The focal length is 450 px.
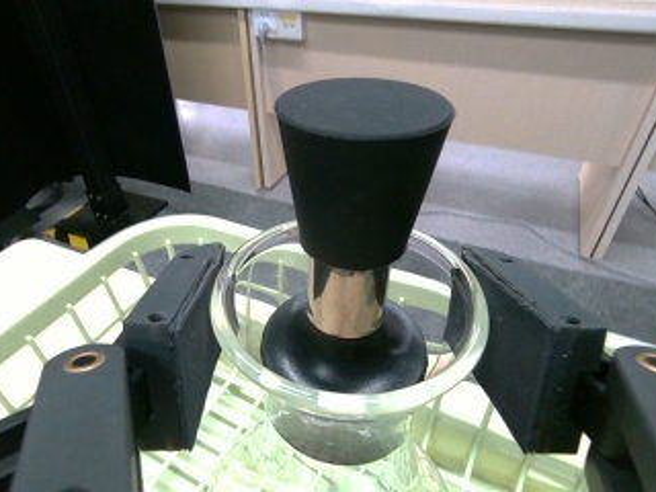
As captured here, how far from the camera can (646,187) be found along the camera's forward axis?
182.9 centimetres

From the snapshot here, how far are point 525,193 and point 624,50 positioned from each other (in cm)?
72.8

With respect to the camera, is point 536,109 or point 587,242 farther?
point 587,242

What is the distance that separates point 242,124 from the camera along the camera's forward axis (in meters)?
2.293

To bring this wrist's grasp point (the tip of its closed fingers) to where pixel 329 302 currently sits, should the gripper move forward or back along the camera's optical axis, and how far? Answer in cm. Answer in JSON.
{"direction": "back", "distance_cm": 4.3}

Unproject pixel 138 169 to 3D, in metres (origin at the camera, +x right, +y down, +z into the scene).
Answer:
(-0.665, -0.270, 1.518)

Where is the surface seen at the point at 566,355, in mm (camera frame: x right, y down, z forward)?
(37, 17, 72)

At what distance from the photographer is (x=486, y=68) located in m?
1.273

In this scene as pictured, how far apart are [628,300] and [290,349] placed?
1.565 metres

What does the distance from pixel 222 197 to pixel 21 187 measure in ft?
2.267

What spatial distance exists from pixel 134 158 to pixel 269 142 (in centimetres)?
49.9

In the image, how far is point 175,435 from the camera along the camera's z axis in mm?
73

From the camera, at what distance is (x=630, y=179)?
132.5cm

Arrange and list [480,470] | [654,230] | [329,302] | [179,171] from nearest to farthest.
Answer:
[329,302], [480,470], [179,171], [654,230]

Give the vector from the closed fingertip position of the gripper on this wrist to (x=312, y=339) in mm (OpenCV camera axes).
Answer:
(-4, 9, -37)

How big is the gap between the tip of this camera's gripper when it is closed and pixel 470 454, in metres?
0.243

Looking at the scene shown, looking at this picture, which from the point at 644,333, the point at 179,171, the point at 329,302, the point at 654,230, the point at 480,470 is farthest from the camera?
the point at 654,230

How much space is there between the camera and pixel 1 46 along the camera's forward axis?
1221mm

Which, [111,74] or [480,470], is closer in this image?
[480,470]

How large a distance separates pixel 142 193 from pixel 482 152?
150.2 centimetres

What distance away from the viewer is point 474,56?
1265mm

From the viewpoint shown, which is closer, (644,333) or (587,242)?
(644,333)

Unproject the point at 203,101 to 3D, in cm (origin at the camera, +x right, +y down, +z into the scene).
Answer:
(-48.6, -56.5, 170.9)

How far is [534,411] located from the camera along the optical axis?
7.7cm

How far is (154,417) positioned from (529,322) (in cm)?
6.4

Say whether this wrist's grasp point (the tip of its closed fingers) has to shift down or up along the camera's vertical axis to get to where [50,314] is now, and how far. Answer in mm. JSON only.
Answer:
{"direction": "down", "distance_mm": 34}

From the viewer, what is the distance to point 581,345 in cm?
7.1
